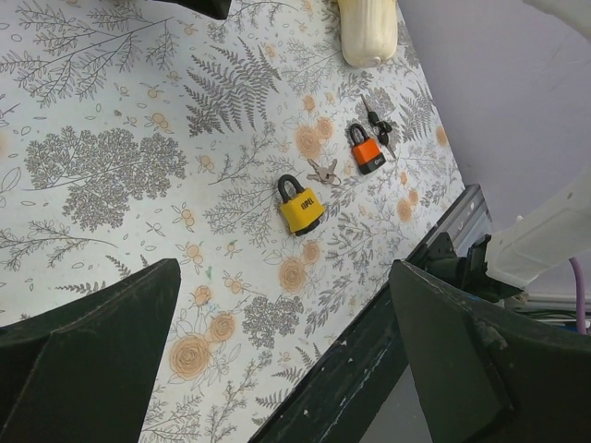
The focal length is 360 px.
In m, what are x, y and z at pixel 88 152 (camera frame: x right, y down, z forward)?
(-0.169, -0.061, 0.304)

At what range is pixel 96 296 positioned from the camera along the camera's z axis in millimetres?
100

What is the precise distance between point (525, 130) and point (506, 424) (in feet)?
2.451

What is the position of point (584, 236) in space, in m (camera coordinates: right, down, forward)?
(0.301, 0.012, 0.362)

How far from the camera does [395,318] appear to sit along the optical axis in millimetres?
550

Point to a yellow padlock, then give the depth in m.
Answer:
(302,205), 0.414 m

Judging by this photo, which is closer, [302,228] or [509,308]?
[302,228]

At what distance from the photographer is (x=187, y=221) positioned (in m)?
0.354

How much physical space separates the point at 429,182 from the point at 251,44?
401mm

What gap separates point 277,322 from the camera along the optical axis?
40.7 centimetres

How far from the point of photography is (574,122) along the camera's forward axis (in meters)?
0.614

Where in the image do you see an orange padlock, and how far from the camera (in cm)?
(367, 150), 51.7 cm

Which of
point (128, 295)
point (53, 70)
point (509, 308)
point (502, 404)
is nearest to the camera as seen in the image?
point (502, 404)

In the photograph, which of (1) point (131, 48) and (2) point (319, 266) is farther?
(2) point (319, 266)

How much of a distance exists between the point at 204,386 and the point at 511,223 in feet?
2.384

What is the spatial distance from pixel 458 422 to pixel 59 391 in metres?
0.094

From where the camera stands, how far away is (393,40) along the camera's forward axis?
0.503 meters

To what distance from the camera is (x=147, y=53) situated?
13.64 inches

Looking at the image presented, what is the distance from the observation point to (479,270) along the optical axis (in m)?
0.498
